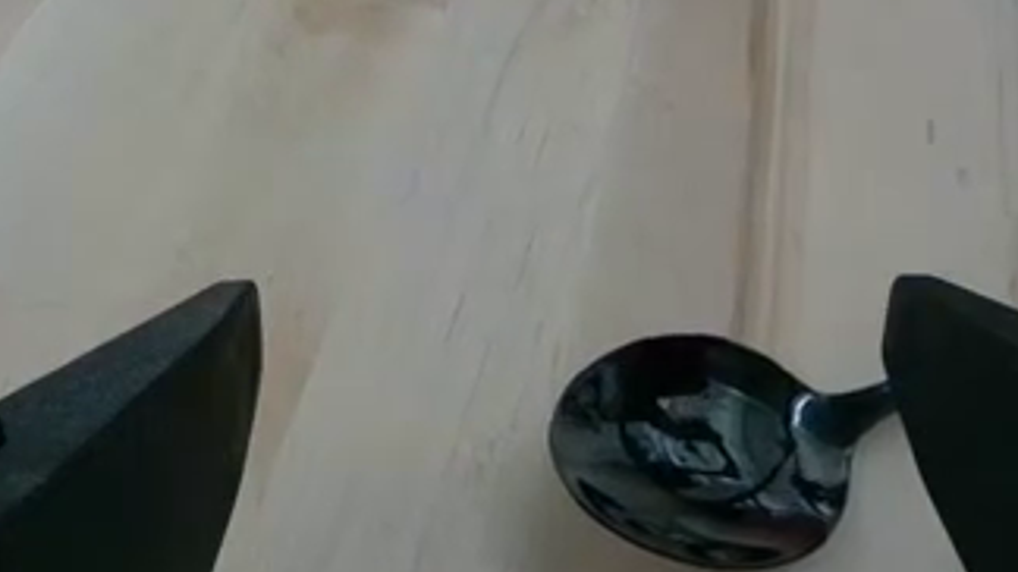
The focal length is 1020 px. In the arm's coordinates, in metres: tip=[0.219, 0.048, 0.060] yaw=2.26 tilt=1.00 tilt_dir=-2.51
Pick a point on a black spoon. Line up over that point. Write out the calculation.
Black spoon: at (695, 457)
Going straight down, the gripper lands at: (503, 533)
Gap right in the picture ≈ 0.027 m
Gap up in the picture ≈ 0.005 m
Picture right, in the arm's axes = (cos(yaw), sin(yaw)) = (cos(2.26), sin(2.26)) = (-0.636, 0.772)
Picture up, in the arm's axes = (-sin(yaw), cos(yaw)) = (-0.772, -0.636)
Move = gap right × picture right + gap up × picture up = 0.027 × (-0.636, 0.772) + 0.005 × (-0.772, -0.636) = (-0.021, 0.018) m
Target = tip + move = (0.219, 0.048) + (-0.021, 0.018) = (0.198, 0.066) m
Length of the move = √((-0.021)² + 0.018²) = 0.028 m
Lined up before the move (within 0.02 m)? 0.028 ≥ 0.02, so no
